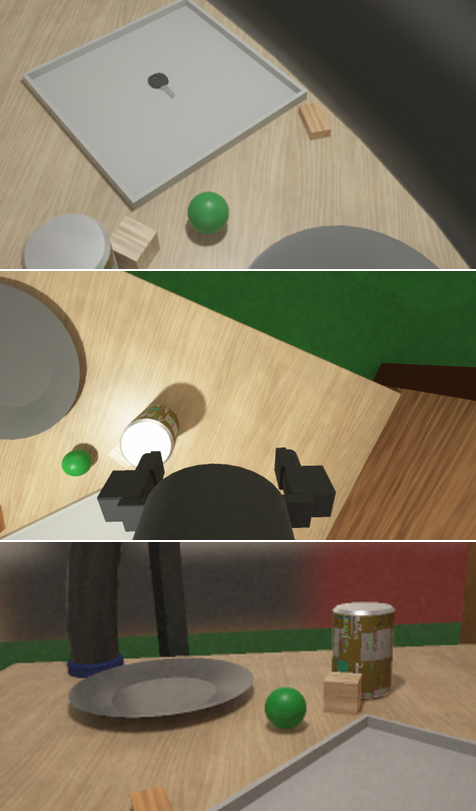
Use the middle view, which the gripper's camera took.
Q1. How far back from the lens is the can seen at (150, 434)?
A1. 34.5 centimeters

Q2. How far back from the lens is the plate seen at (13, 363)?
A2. 39.9 centimeters

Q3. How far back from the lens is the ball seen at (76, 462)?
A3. 40.6 centimeters

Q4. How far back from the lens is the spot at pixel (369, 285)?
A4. 130.0 centimeters

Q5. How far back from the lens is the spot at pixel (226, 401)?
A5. 46.3 centimeters

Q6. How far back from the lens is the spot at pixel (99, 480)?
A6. 45.9 centimeters

